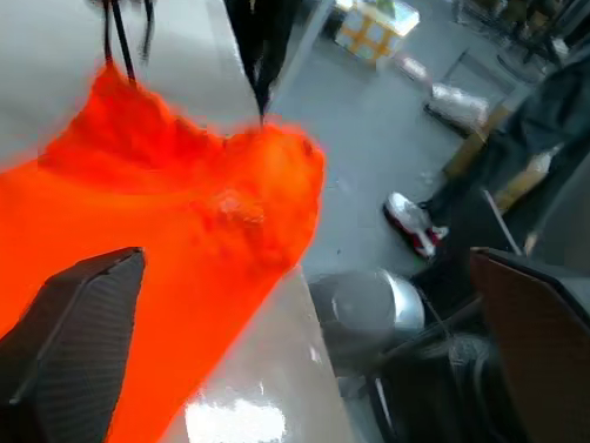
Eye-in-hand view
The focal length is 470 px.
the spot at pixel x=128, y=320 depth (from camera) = 9.0 cm
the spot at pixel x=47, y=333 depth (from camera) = 6.2 cm
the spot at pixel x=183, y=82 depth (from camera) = 31.0 cm
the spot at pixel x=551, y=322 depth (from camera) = 7.6 cm
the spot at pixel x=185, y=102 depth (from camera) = 29.7 cm
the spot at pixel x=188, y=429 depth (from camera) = 16.6 cm
